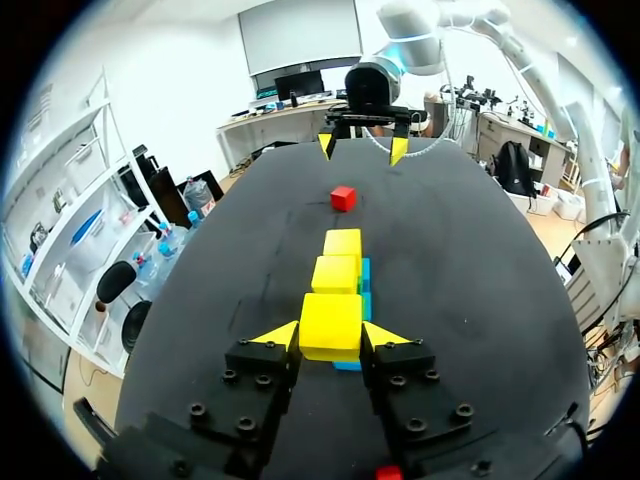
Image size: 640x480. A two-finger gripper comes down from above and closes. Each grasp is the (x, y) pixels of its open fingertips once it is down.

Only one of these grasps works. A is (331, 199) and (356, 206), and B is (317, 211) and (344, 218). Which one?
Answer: A

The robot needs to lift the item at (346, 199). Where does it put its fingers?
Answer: [[329, 197], [359, 209]]

